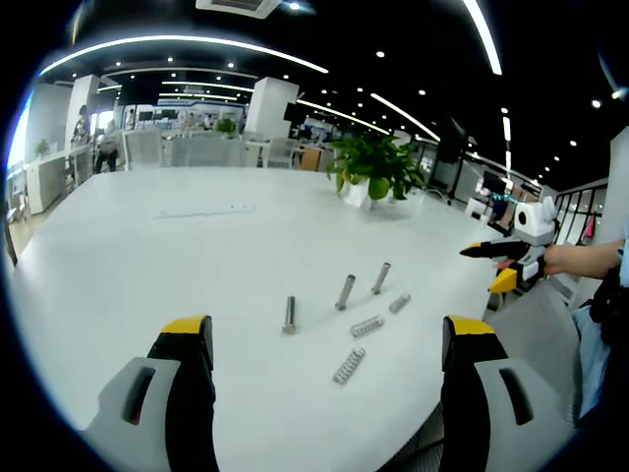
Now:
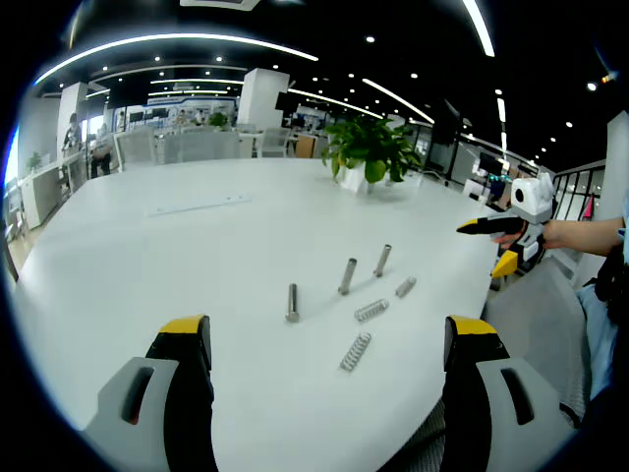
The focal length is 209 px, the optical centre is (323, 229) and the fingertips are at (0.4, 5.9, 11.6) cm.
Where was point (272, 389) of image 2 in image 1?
[267, 398]
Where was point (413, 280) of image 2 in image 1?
[407, 297]
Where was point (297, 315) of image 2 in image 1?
[294, 327]
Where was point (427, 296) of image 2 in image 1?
[423, 314]
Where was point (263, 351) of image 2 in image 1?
[260, 360]
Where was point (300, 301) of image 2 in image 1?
[297, 314]
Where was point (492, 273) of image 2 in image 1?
[491, 288]
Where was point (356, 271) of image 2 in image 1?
[354, 288]
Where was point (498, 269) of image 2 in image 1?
[497, 284]
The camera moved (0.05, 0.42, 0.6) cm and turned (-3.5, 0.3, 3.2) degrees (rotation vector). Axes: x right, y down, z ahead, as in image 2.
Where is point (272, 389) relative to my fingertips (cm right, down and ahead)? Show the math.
Match in image 1: (267, 398)
Lens distortion: too large to triangulate
Estimated depth: about 14.8 cm
Right of the camera: about -4.8 cm
Down from the camera: about 15.1 cm
Offset = (right, down, depth) - fingertips = (-4.8, 15.1, 14.8) - (0.4, 5.9, 11.6) = (-5.2, 9.2, 3.2) cm
Would the fingertips close on that exact spot? no
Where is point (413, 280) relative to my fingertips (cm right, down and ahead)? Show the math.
Match in image 1: (407, 297)
Lens distortion: small
Corrected for the turn = (407, 297) rotated by (3.5, -0.3, -3.2) degrees = (408, 278)
Shift in x = 408 - 413 = -5 px, too small to triangulate
Estimated depth: about 33.0 cm
Right of the camera: about 15.5 cm
Down from the camera: about 8.9 cm
Offset = (right, down, depth) - fingertips = (15.5, 8.9, 33.0) - (0.4, 5.9, 11.6) = (15.1, 3.0, 21.4) cm
Would the fingertips close on that exact spot? no
